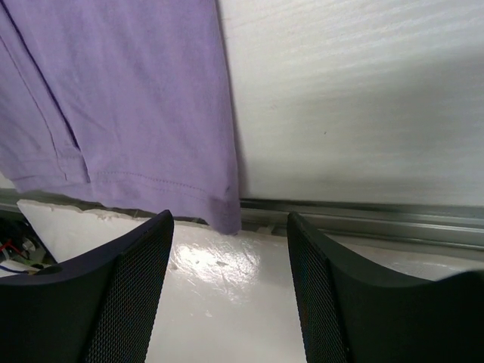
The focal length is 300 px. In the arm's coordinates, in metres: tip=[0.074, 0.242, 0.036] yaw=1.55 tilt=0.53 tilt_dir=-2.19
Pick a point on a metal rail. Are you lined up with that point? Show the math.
Metal rail: at (363, 218)
Going straight down, the gripper lands at: (250, 193)
Gap right in the image ≈ 0.061 m
Gap up in the image ≈ 0.003 m
Image right, in the arm's axes = (cos(yaw), sin(yaw)) = (cos(1.55), sin(1.55)) = (0.021, 1.000)
Image up, in the arm's axes = (-sin(yaw), cos(yaw)) = (-1.000, 0.021)
Move = gap right * image right + gap up * image up = 0.061 * (0.021, 1.000) + 0.003 * (-1.000, 0.021) = (-0.002, 0.061) m
Goal = tip + move = (0.074, 0.242) + (-0.002, 0.061) = (0.072, 0.303) m
Length of the move = sqrt((-0.002)^2 + 0.061^2) = 0.061 m
Lined up (within 0.02 m)? 0.061 >= 0.02, so no
